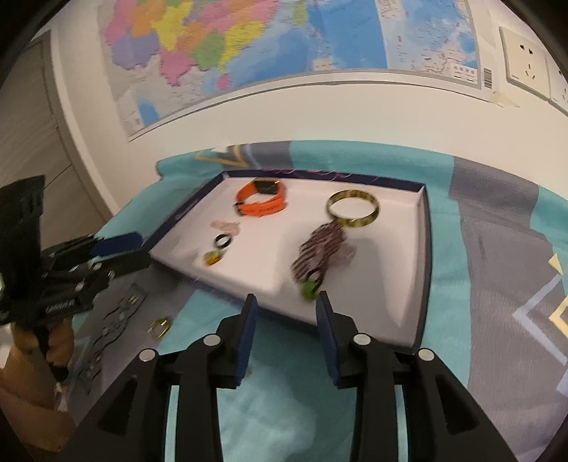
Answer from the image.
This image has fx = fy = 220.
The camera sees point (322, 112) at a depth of 28.0 cm.
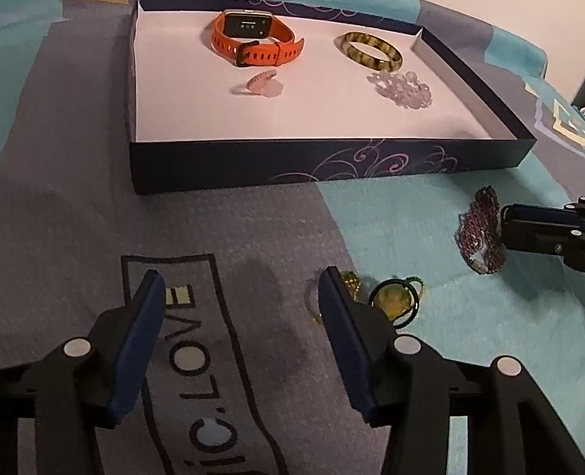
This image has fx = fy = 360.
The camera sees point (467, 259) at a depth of 18.8 cm.
